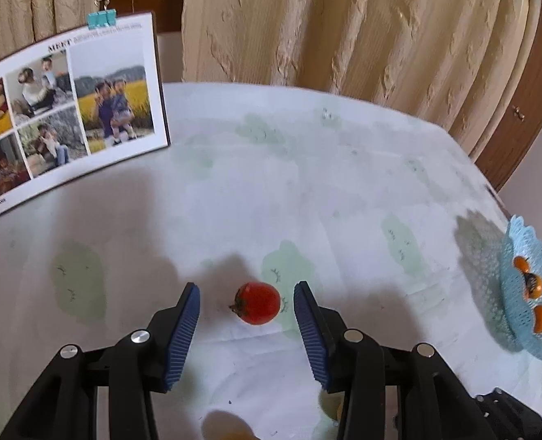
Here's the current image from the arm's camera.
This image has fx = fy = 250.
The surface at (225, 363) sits 0.127 meters from the camera.
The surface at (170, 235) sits 0.172 meters from the camera.
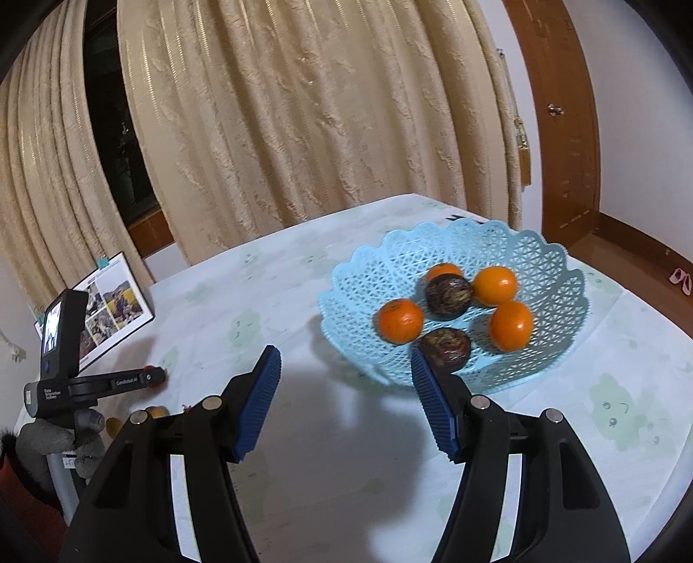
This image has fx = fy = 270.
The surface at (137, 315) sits 0.380 meters from the camera.
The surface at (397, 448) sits 0.142 meters from the camera.
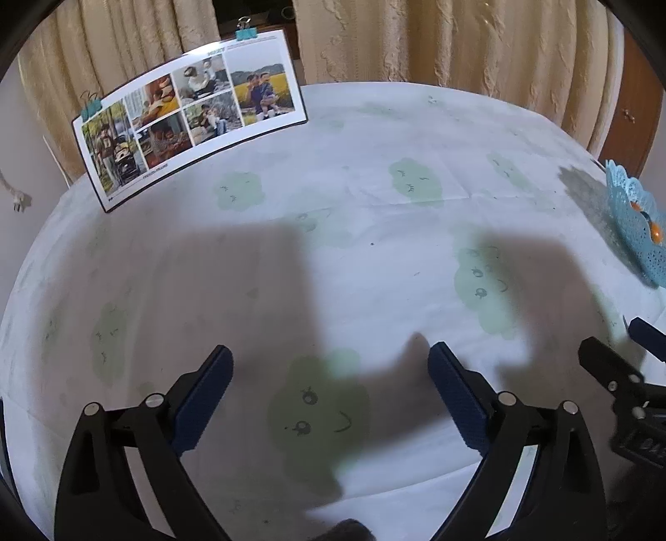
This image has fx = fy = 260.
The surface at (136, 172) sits 0.224 meters from the camera.
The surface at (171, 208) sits 0.204 meters from the camera.
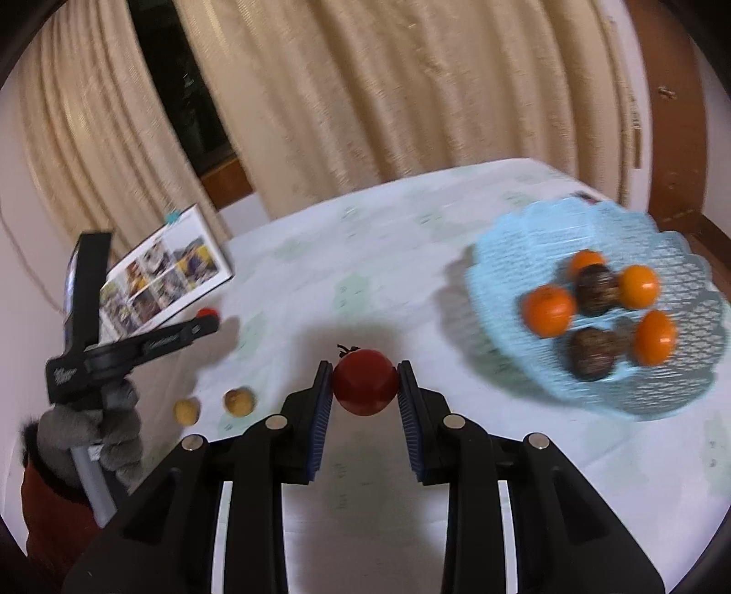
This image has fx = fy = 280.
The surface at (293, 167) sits 0.646 meters from the camera.
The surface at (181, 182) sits 0.582 meters from the camera.
